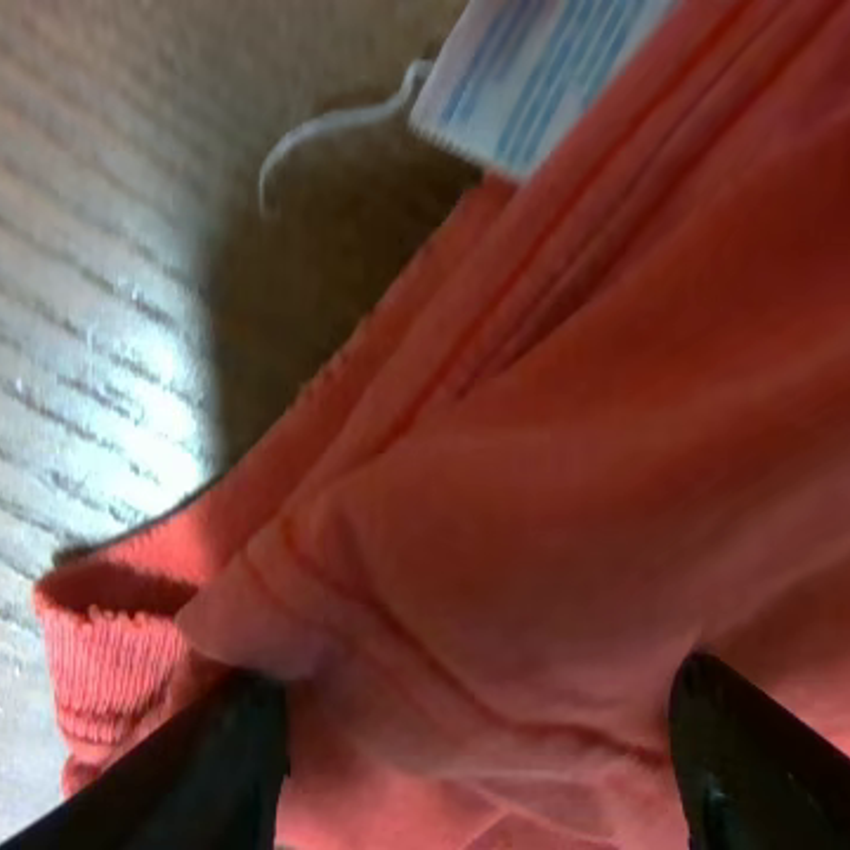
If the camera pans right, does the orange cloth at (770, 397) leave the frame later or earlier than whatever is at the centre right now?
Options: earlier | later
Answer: later
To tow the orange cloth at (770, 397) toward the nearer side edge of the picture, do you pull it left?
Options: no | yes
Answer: no
